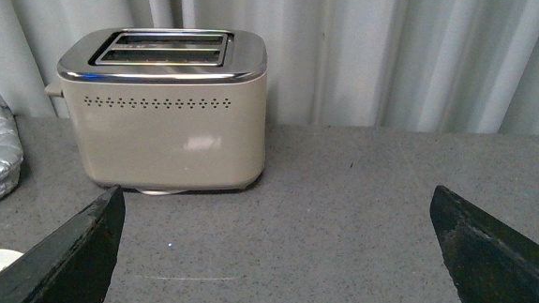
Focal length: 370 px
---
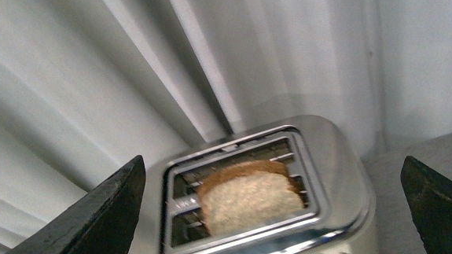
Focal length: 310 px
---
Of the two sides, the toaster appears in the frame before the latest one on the left.
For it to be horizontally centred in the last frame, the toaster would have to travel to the left.
